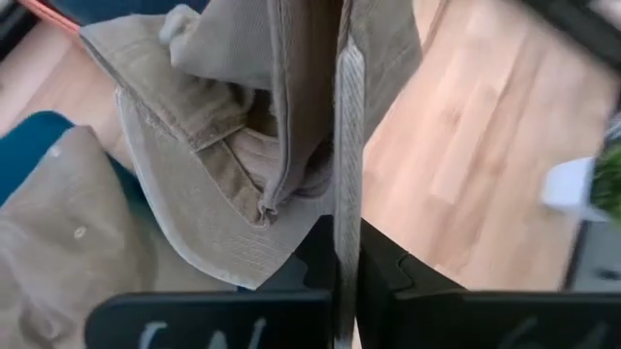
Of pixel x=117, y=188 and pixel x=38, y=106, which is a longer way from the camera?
Pixel x=38, y=106, I'd say.
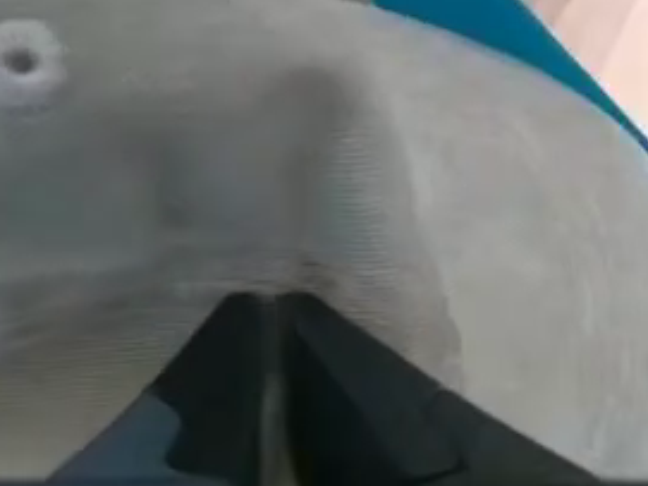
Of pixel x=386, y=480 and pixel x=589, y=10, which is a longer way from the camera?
Pixel x=589, y=10, I'd say.
